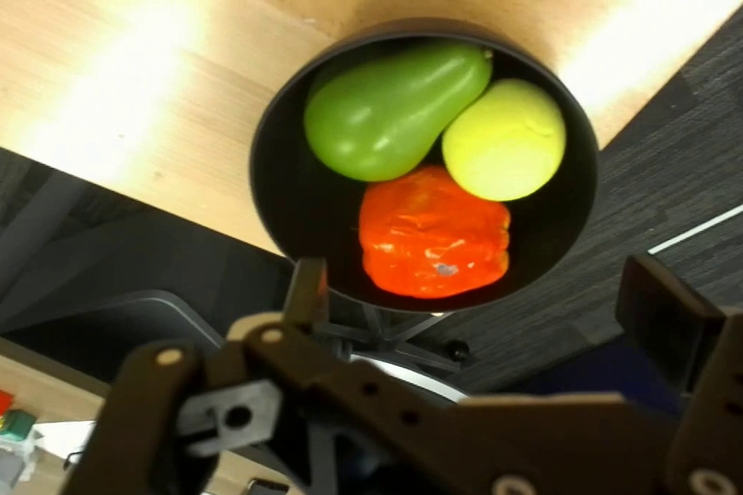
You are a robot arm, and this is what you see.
### Grasp planning: width of the yellow fruit at (506, 141)?
A: 5.8 centimetres
B: 8.2 centimetres
A

### Could you estimate how far the yellow fruit at (506, 141) is from the camera?
A: 73.3 centimetres
B: 24.5 centimetres
C: 42.4 centimetres
B

### How far does the camera sit from the pepper at (437, 239)?
A: 8.0 centimetres
B: 26.8 centimetres
C: 11.9 centimetres
D: 17.9 centimetres
B

### How far are the yellow fruit at (506, 141) and the pepper at (437, 239) from each other?
A: 5.8 centimetres
B: 10.2 centimetres
C: 31.8 centimetres
D: 18.0 centimetres
A

